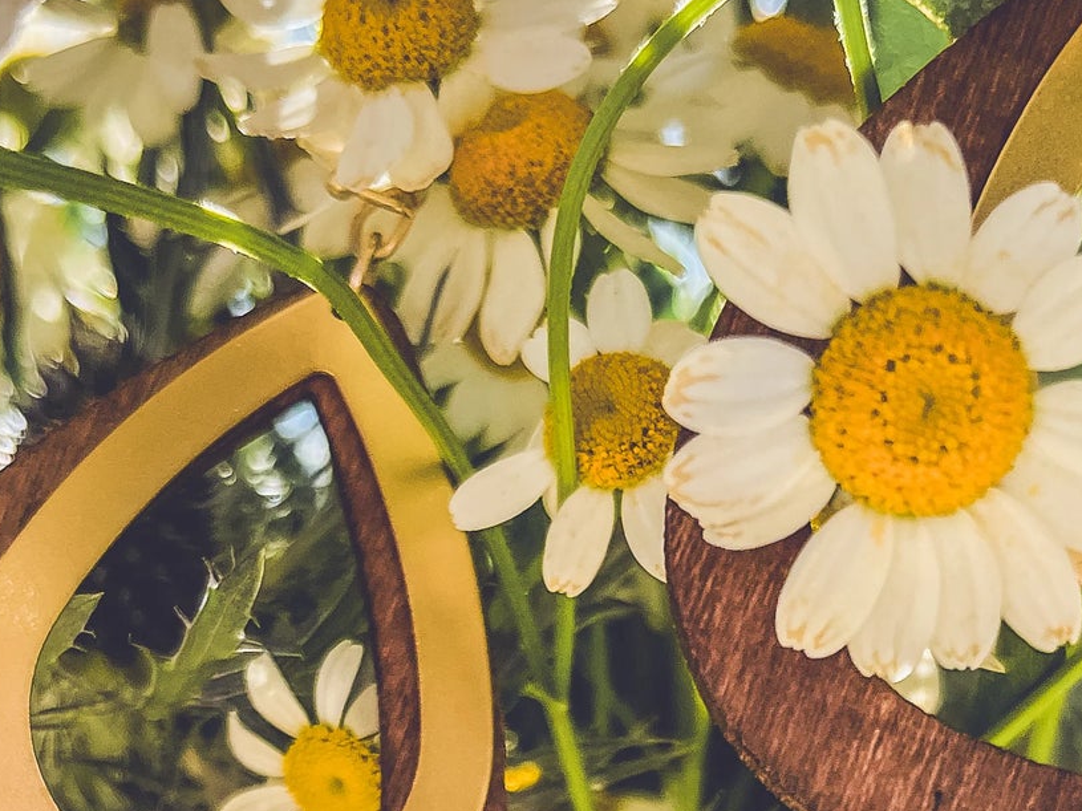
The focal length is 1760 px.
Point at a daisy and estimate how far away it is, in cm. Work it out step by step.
Position in the image: (916, 404)
Opposite edges: (837, 124), (985, 665)
Apparent span = √((985 - 837)² + (665 - 124)²) = 561 px
True span ≈ 2.5 cm
Distance from the camera = focal length · true span / apparent span = 1760 · 2.5 / 561 = 7.8 cm
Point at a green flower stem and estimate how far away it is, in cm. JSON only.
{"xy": [708, 7], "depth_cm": 7.9}
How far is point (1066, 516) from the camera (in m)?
0.078
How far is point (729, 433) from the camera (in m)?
0.078
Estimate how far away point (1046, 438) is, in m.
0.079
